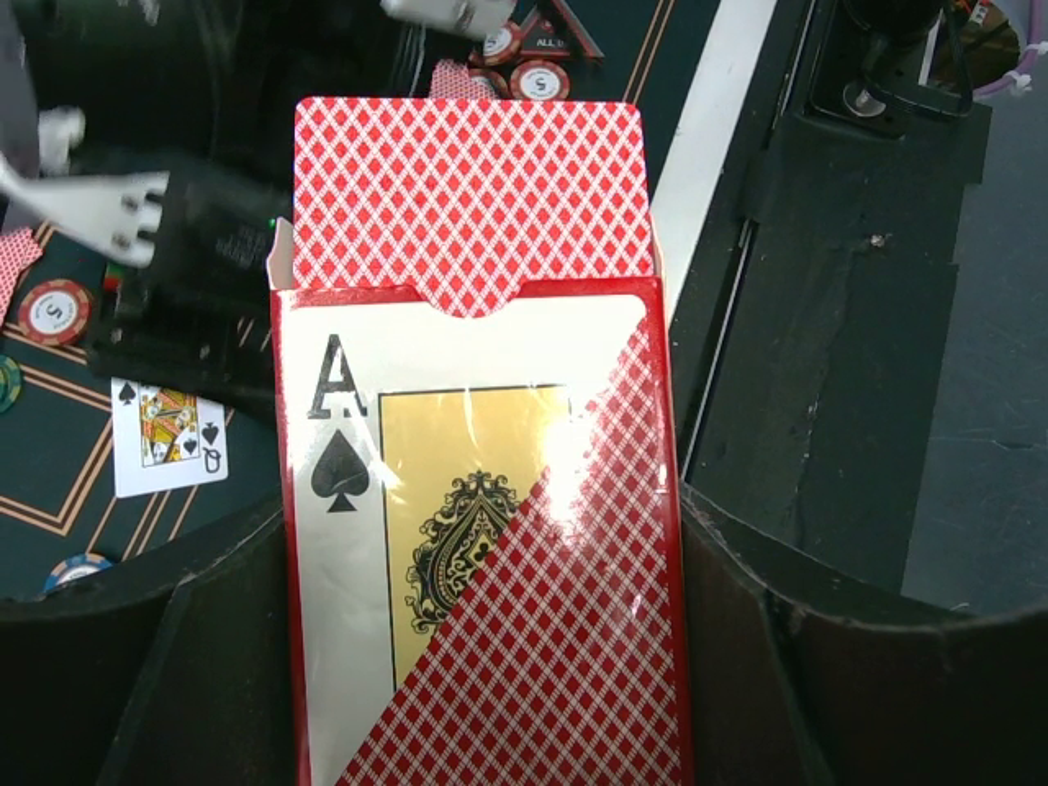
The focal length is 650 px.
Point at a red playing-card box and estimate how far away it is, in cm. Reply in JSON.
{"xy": [482, 228], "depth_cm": 10.8}
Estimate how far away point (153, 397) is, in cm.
37.3
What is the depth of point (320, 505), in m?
0.100
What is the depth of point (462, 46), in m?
0.186
